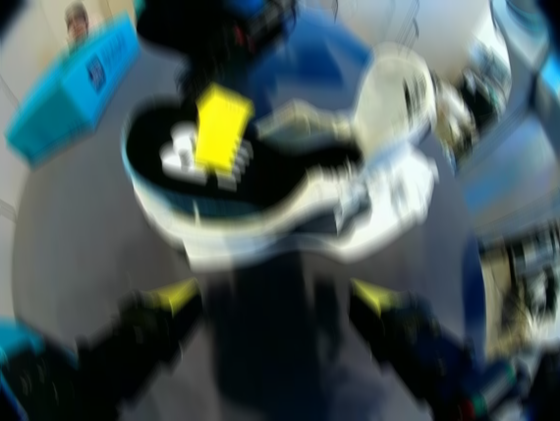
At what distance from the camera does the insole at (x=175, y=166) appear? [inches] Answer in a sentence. The insole at (x=175, y=166) has a depth from the camera of 3.5 inches.
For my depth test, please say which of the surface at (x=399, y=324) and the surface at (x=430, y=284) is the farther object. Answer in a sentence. Of the surface at (x=399, y=324) and the surface at (x=430, y=284), the more distant from the viewpoint is the surface at (x=430, y=284).
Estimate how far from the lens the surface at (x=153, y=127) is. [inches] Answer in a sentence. The camera depth at the surface at (x=153, y=127) is 3.2 inches.
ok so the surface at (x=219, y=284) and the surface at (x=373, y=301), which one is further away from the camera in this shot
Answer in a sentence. As for the surface at (x=219, y=284) and the surface at (x=373, y=301), the farther away is the surface at (x=219, y=284).
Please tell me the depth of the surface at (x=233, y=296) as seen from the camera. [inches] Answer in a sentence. The distance from the camera to the surface at (x=233, y=296) comes out to 7.4 inches.
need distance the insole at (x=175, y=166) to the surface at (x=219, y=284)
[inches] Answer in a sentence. Measured in 3D, the distance from the insole at (x=175, y=166) to the surface at (x=219, y=284) is 5.4 inches.
